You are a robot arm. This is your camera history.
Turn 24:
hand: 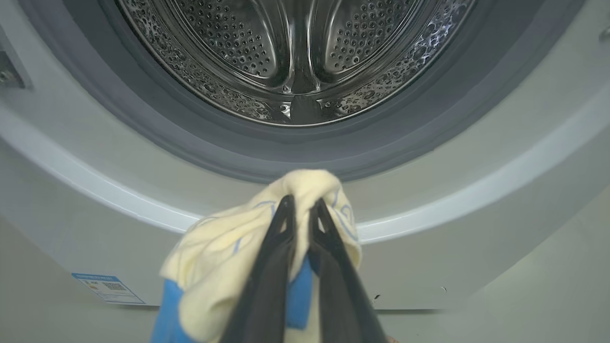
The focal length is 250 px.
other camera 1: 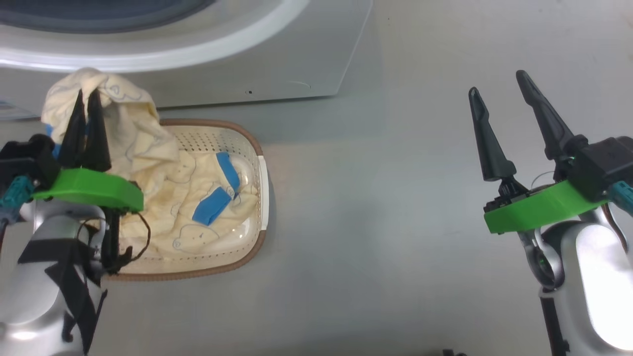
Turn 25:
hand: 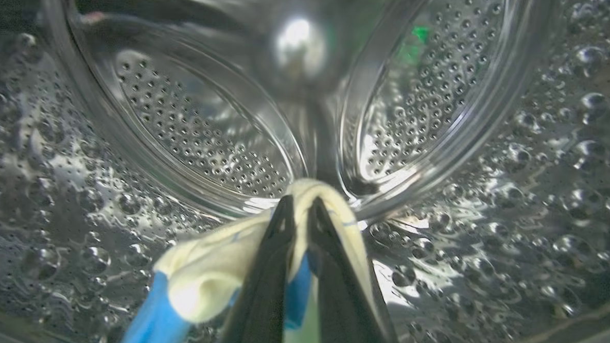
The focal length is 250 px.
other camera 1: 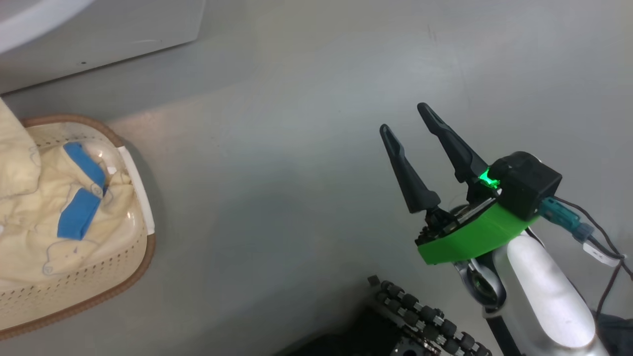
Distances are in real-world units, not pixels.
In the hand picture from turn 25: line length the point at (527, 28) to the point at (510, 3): 32 mm
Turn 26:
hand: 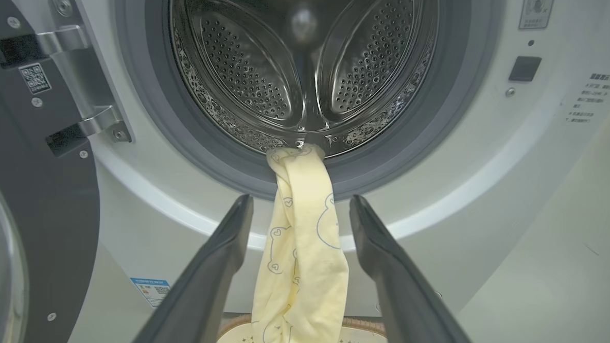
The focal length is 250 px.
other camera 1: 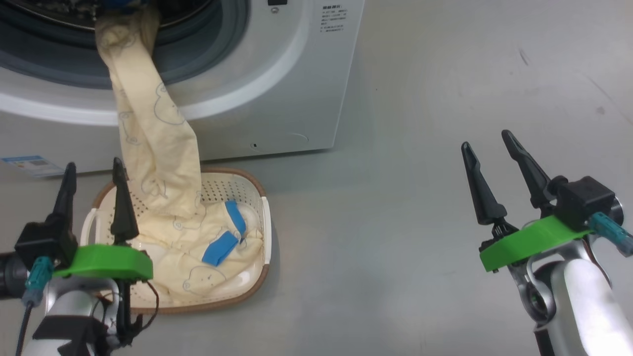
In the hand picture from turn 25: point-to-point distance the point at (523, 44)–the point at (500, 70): 33 mm
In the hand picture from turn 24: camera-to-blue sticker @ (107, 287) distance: 319 mm
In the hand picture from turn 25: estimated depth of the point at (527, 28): 257 mm
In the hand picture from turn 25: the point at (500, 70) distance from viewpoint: 287 mm
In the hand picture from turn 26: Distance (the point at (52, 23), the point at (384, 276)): 303 mm
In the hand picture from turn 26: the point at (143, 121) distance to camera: 249 mm
